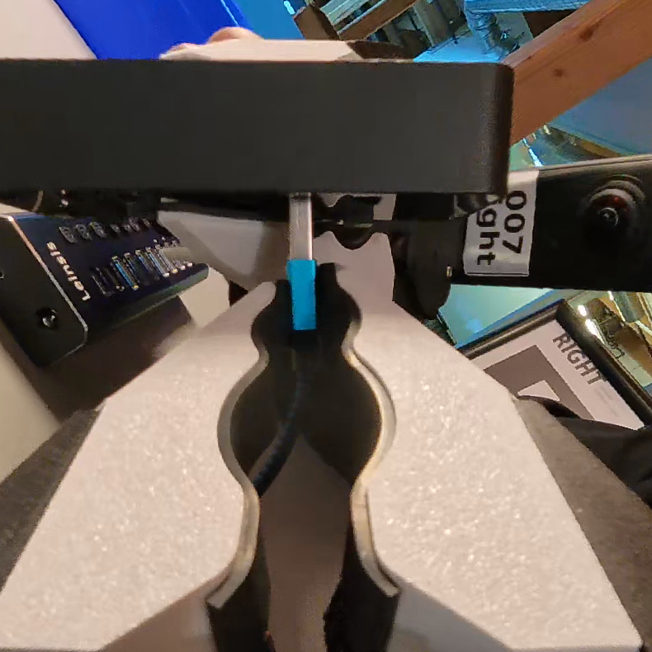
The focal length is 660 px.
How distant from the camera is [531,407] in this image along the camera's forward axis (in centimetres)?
9.5

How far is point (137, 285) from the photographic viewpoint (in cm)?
27.6

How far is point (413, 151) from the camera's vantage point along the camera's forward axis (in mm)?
117

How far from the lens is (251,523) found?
7.6cm

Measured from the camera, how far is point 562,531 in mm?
76

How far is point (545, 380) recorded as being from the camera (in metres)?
0.843

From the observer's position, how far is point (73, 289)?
8.84 inches

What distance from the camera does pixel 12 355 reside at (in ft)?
0.708

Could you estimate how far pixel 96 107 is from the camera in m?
0.116
